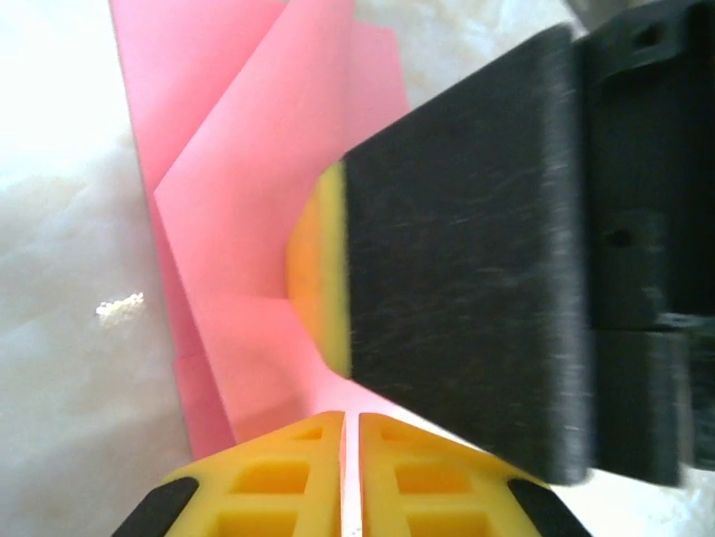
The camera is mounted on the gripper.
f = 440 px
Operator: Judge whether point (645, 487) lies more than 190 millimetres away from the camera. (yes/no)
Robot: yes
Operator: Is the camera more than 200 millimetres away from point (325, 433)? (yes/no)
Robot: no
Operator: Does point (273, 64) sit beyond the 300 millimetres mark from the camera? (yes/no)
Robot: no
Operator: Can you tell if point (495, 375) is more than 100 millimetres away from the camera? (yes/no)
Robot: no
